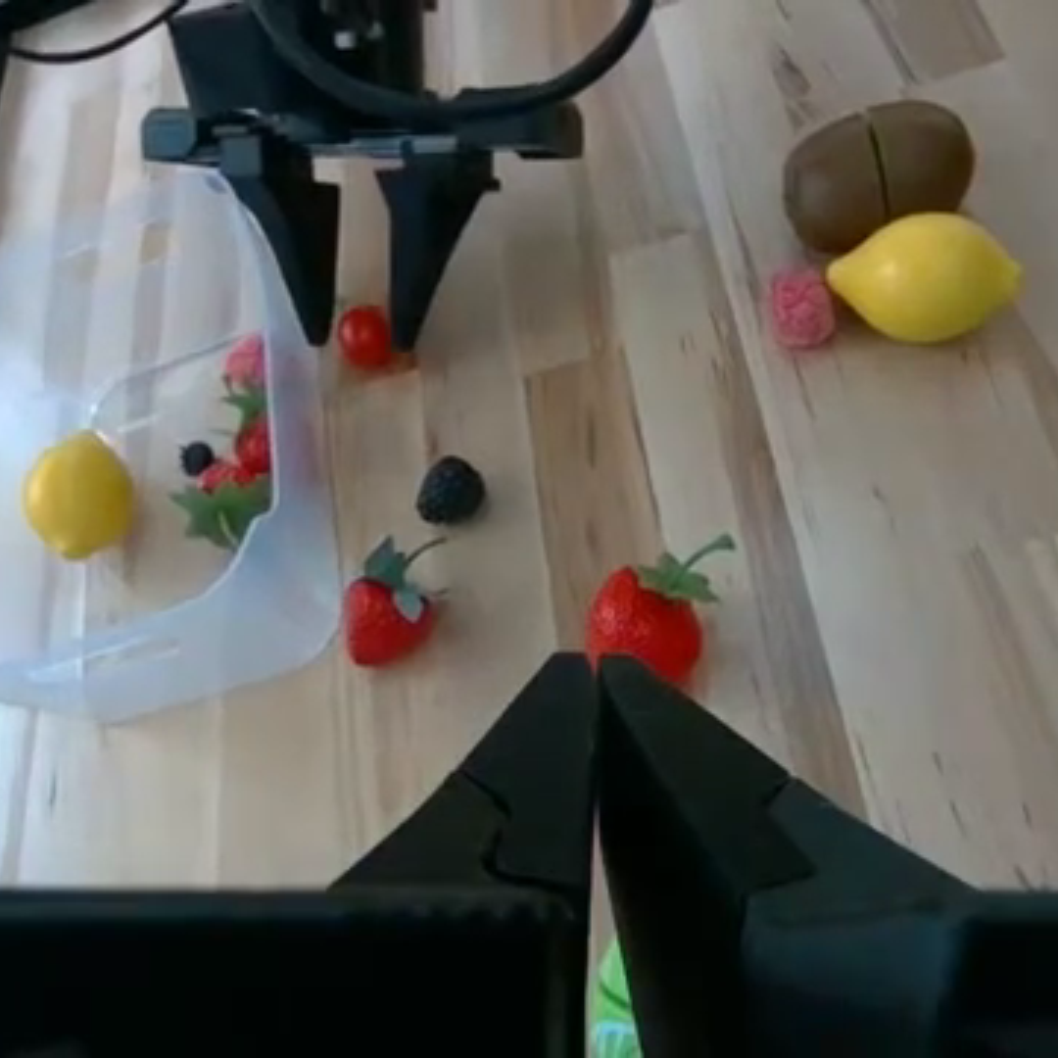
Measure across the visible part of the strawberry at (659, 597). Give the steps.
Physical size ≈ 2.8 cm
Edges: (606, 580), (693, 608)
Size in pixels = √((693 - 606)² + (608 - 580)²) = 91 px
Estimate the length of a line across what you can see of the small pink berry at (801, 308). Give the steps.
Physical size ≈ 2.8 cm
Edges: (795, 269), (807, 345)
Size in pixels = √((807 - 795)² + (345 - 269)²) = 77 px
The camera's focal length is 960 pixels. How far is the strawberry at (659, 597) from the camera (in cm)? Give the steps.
Distance = focal length × physical size / size in pixels = 960 × 2.8 / 91 = 29.5 cm
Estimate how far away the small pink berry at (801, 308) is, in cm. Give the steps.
Distance = focal length × physical size / size in pixels = 960 × 2.8 / 77 = 34.9 cm
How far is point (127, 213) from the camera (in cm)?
49.4
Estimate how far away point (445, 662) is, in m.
0.34
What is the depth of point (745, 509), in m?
0.33
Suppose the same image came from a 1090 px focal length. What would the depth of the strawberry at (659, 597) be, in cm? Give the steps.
Distance = focal length × physical size / size in pixels = 1090 × 2.8 / 91 = 33.5 cm
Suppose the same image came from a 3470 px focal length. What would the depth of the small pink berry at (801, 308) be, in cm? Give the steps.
Distance = focal length × physical size / size in pixels = 3470 × 2.8 / 77 = 126.2 cm
